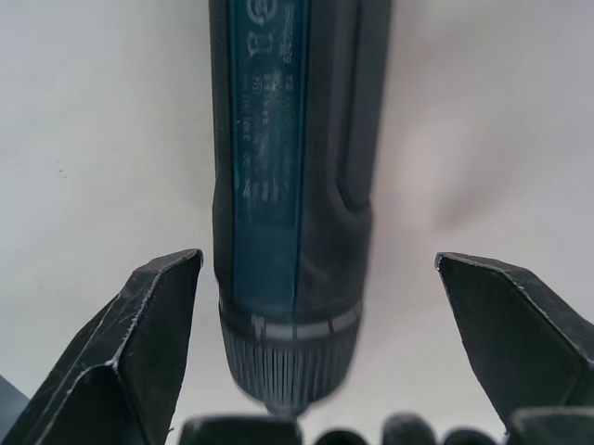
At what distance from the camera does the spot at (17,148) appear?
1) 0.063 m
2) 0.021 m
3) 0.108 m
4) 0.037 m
3
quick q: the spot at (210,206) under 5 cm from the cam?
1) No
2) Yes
1
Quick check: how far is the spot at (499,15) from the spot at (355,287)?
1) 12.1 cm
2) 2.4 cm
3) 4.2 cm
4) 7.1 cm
4
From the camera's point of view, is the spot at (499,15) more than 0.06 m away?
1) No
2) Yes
2
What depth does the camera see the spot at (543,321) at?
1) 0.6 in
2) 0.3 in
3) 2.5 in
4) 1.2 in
3
